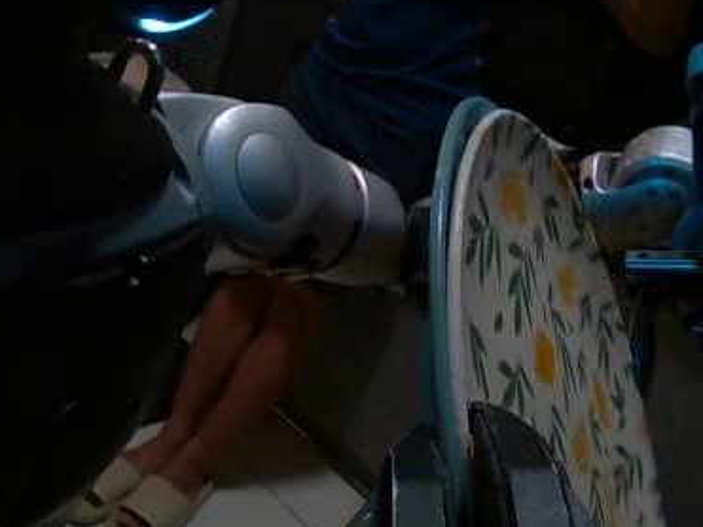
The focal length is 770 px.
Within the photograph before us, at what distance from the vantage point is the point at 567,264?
0.209m

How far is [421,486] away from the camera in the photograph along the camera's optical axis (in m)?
0.083

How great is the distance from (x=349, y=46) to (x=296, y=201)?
0.869 m

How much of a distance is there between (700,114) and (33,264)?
223 millimetres

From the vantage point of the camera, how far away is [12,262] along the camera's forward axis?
21.1 centimetres

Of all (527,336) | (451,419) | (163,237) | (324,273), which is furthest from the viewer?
(324,273)

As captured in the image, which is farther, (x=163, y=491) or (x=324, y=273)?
(x=163, y=491)

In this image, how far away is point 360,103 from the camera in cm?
115.6

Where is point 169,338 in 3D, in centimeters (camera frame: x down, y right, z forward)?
(2.8, -6.7, 28.6)

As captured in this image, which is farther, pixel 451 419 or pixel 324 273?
pixel 324 273

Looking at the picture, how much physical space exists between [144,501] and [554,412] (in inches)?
51.88

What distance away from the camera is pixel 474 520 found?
0.281 feet

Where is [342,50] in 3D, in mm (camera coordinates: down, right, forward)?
(-316, -13, 1168)

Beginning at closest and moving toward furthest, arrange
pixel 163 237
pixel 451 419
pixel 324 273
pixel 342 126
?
pixel 451 419 → pixel 163 237 → pixel 324 273 → pixel 342 126

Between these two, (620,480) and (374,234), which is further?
(374,234)

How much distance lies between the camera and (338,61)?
117.5 cm

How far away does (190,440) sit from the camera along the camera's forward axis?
4.715 ft

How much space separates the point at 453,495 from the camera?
0.289 feet

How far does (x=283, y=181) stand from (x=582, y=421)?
0.178 metres

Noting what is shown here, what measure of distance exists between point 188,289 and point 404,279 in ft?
0.641

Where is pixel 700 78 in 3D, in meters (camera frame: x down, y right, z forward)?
(-0.066, 0.124, 0.269)

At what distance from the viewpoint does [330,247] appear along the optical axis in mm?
379

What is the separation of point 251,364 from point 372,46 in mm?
599
